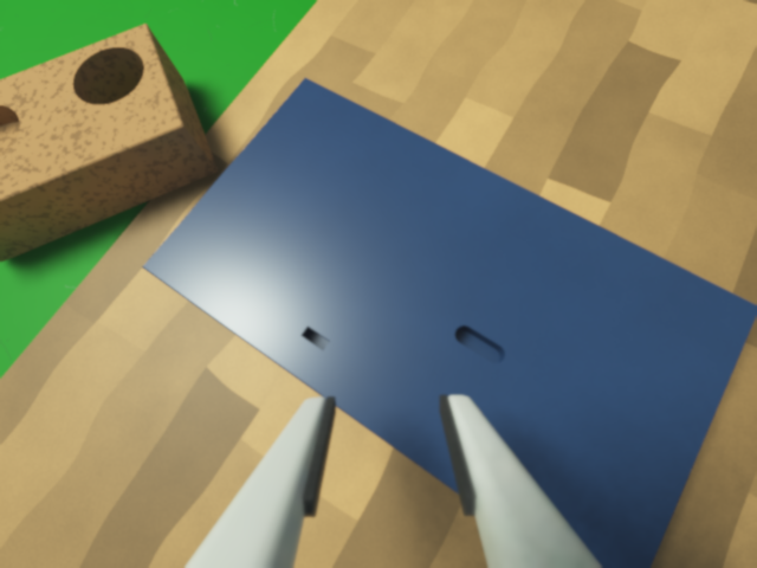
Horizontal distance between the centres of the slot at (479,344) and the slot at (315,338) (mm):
57
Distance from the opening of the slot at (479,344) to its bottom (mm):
8
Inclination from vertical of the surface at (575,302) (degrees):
90
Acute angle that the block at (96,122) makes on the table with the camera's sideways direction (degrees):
24
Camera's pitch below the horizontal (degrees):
72
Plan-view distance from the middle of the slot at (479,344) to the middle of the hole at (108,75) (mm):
178
